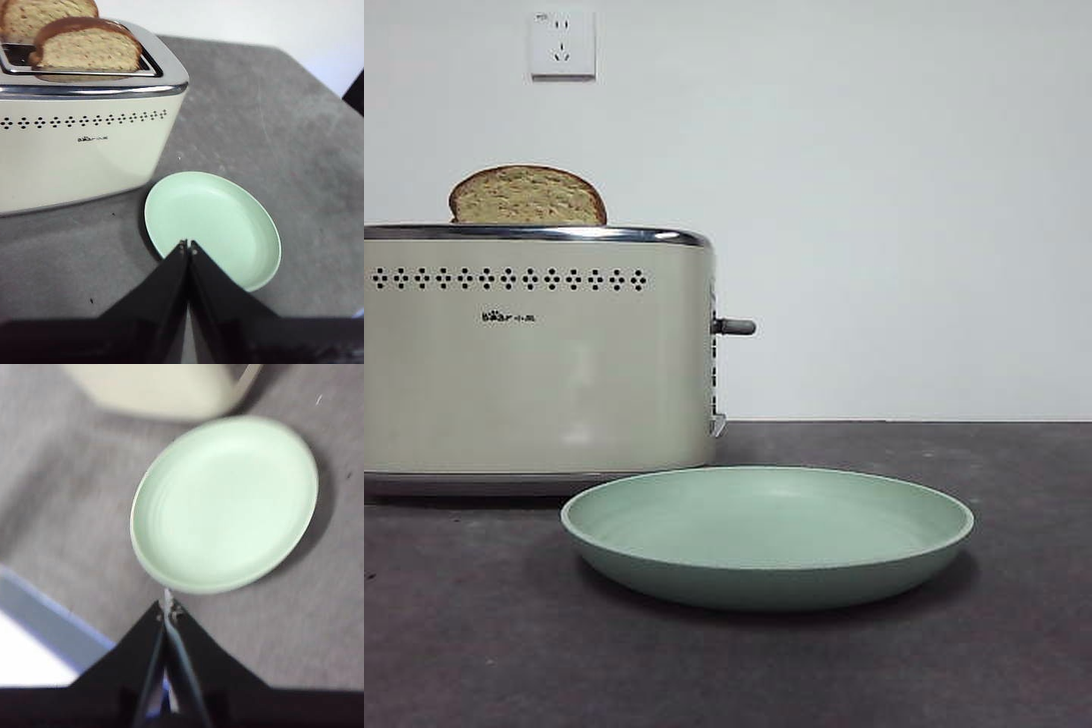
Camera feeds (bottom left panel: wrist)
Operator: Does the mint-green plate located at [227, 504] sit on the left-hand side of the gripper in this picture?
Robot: No.
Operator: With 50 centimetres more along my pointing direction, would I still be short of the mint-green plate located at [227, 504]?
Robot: No.
